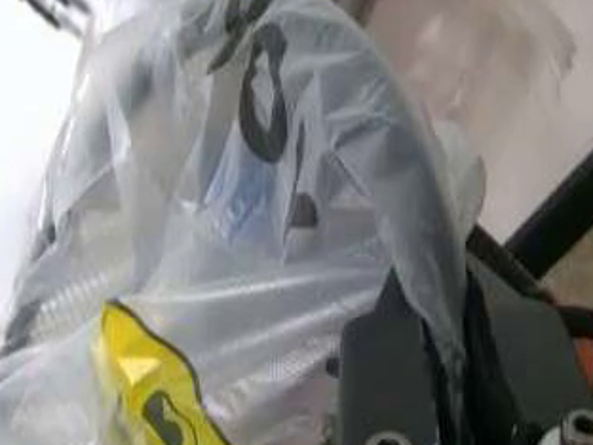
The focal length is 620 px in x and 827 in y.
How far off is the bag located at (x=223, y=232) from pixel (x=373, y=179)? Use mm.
51 mm
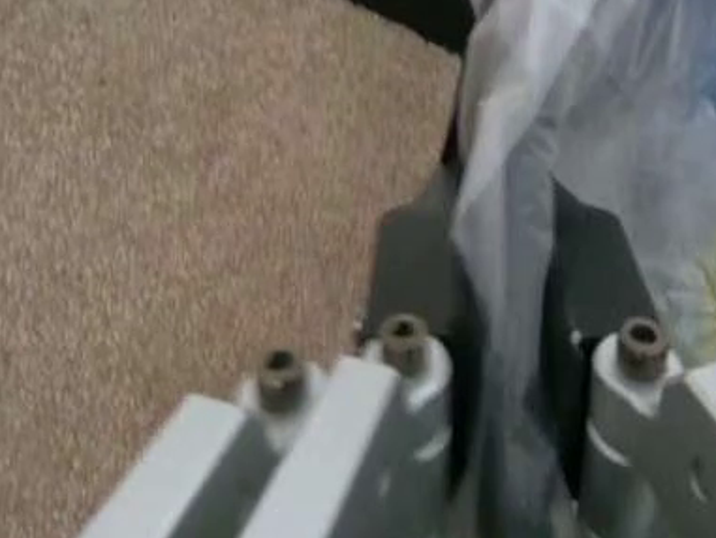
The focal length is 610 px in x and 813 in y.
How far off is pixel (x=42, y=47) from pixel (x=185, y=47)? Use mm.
74 mm
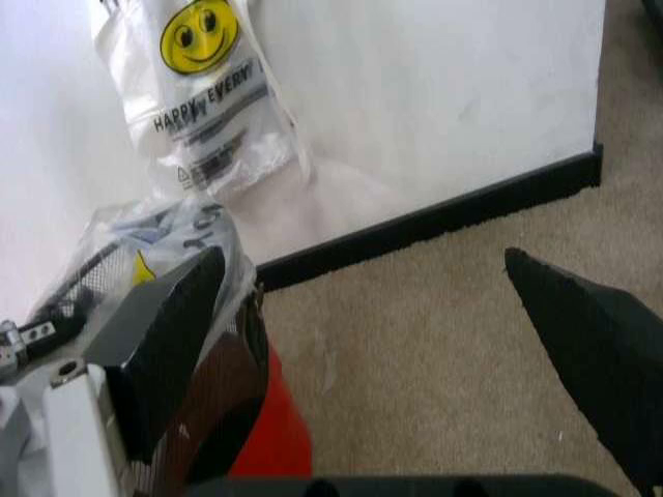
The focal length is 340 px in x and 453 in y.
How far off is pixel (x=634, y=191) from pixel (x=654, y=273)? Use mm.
133 mm
